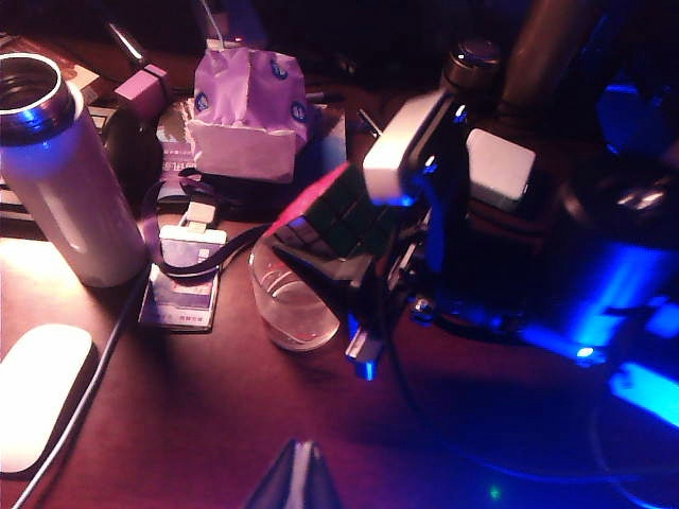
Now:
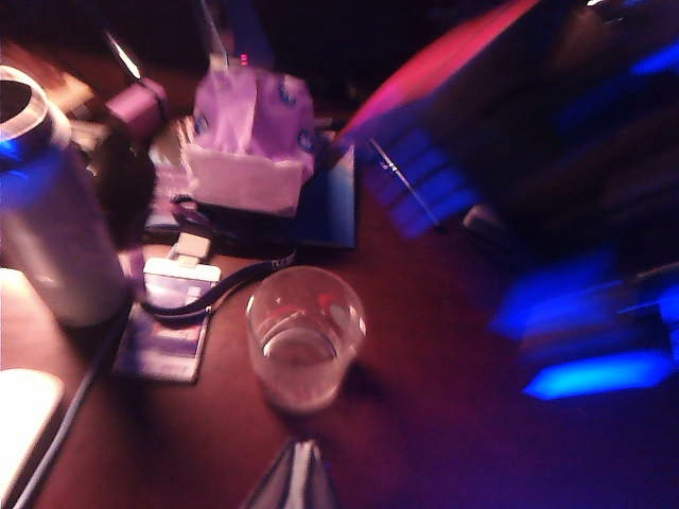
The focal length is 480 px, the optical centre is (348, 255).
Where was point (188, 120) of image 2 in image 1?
[190, 101]
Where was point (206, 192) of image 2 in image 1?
[209, 163]
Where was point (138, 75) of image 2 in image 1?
[142, 62]
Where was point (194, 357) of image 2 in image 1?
[208, 309]
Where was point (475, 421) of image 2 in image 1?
[461, 354]
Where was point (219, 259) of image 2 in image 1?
[225, 224]
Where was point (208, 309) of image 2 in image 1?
[218, 267]
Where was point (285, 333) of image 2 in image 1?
[288, 286]
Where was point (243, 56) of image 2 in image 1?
[238, 40]
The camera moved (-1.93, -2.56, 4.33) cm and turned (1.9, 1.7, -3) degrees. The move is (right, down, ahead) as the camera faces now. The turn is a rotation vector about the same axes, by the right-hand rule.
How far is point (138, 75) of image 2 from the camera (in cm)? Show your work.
Match in image 1: (142, 62)
Lens distortion: small
With the camera's turn undone = (142, 62) rotated by (-1.9, -1.7, 3) degrees = (138, 67)
Parallax in y = 67 - 75 = -8 px, too small to triangulate
Estimated depth ≈ 54.8 cm
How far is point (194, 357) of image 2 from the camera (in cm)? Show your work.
Match in image 1: (208, 309)
Lens distortion: small
With the camera's turn undone = (208, 309) rotated by (-1.9, -1.7, 3) degrees = (189, 318)
Parallax in y = 318 - 357 = -39 px
Pixels from centre = 318 - 255 = 63 px
Depth = (focal length × move down - pixels from centre × move ahead) / parallax = (480 × (-2.56) - 63 × 4.33) / (-39) = (-1228.8 - 272.79) / (-39) = -1501.59 / (-39) = 38.5 cm
